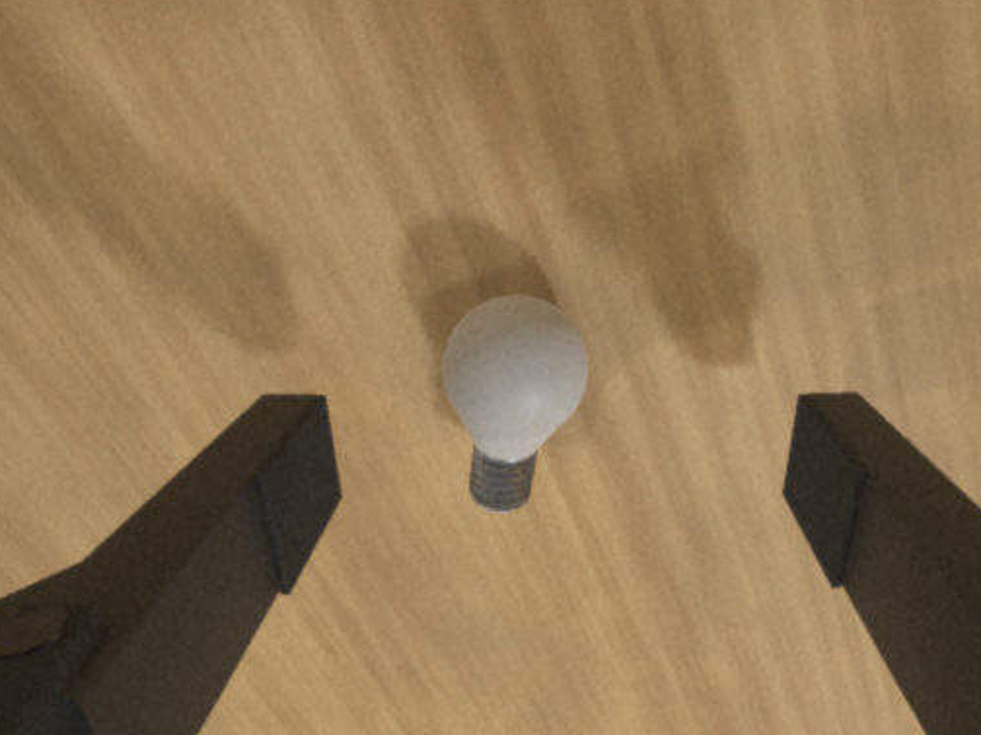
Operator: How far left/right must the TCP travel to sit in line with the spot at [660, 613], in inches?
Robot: The lateral move that lines the hand up with the spot at [660, 613] is 0.9 in to the right.
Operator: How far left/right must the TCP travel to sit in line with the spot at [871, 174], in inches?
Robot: The lateral move that lines the hand up with the spot at [871, 174] is 2.1 in to the right.
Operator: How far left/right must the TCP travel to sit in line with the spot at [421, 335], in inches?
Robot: The lateral move that lines the hand up with the spot at [421, 335] is 1.1 in to the left.
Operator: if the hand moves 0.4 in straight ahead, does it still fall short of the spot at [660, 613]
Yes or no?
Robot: yes
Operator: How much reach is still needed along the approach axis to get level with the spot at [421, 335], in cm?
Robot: Along where the gripper points, the separation between its tips and the spot at [421, 335] is 2.3 cm.
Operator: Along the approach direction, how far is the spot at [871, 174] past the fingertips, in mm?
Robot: The forward distance from the fingertips along the gripper's axis to the spot at [871, 174] is 20 mm.
